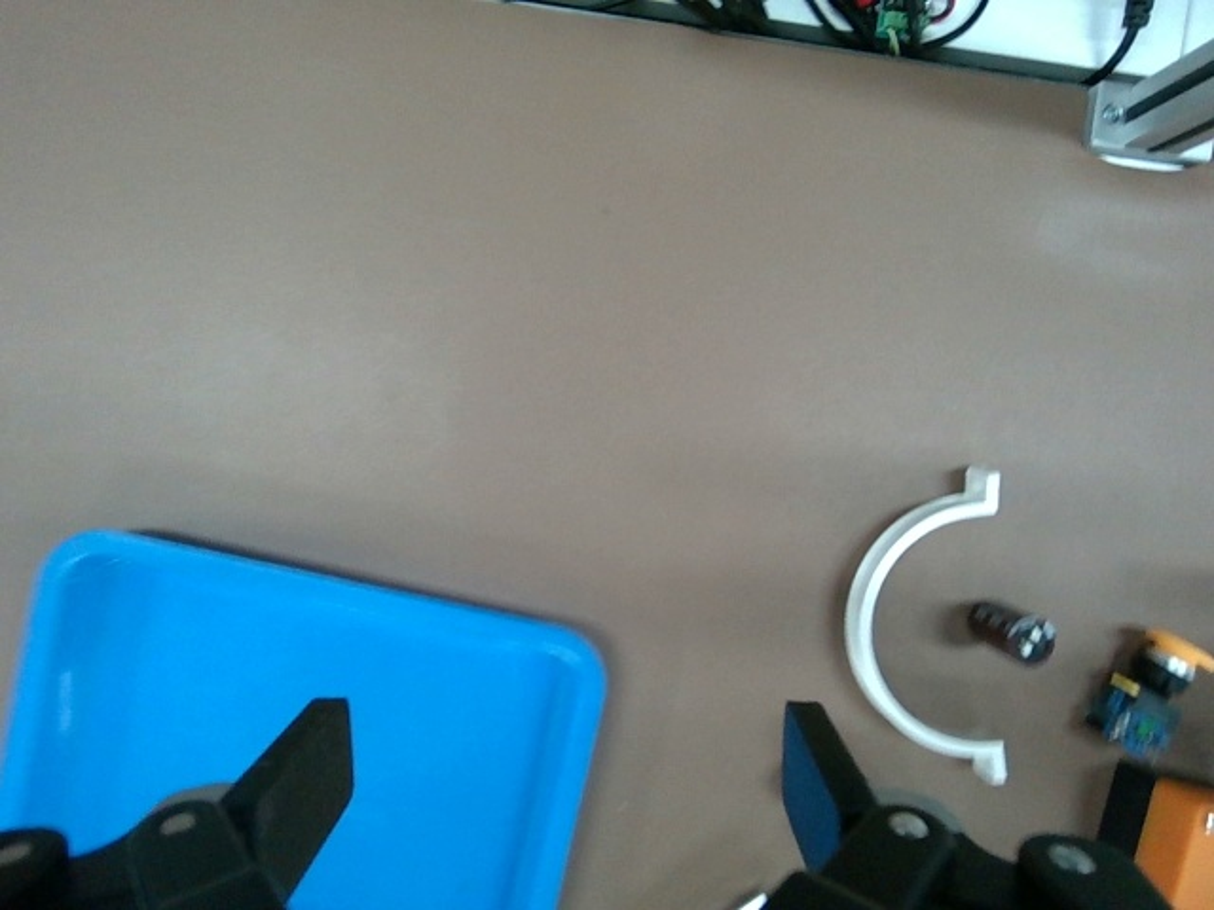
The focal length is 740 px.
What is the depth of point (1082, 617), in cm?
48.2
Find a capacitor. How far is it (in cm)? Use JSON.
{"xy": [1021, 634], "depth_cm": 43.2}
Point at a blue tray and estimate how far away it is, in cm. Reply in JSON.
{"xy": [175, 655], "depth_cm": 44.9}
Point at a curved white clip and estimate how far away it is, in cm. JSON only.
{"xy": [979, 501], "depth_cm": 45.2}
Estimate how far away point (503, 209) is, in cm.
45.1
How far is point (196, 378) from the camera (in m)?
0.446
